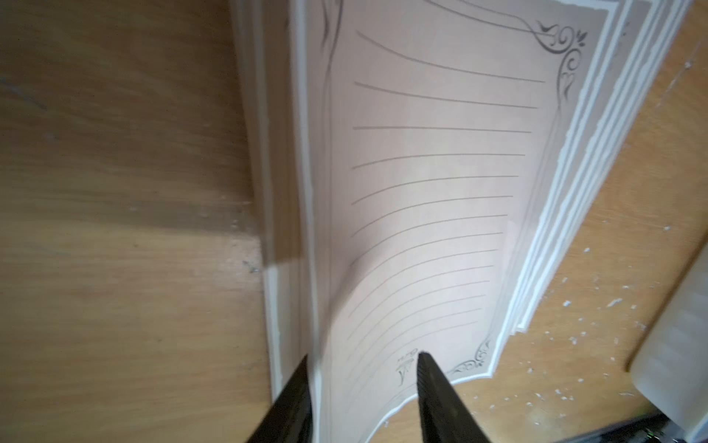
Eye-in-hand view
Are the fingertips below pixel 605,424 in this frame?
Nope.
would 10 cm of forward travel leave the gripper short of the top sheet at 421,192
nope
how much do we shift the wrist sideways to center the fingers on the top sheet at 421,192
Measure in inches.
About 1.2 in to the right.
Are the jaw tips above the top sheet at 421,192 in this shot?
Nope.
